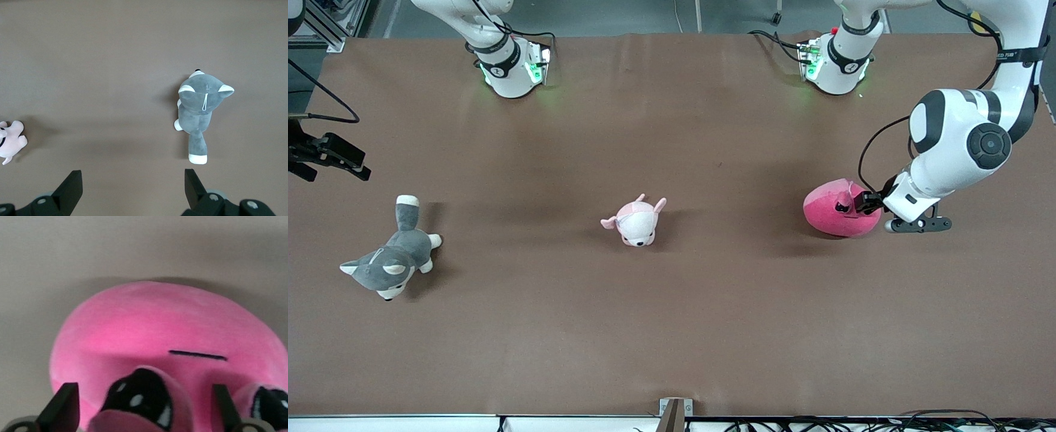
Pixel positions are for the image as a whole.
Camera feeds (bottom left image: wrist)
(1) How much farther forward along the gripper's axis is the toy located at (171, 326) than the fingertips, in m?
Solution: 0.029 m
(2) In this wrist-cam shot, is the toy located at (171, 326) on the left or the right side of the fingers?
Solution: right
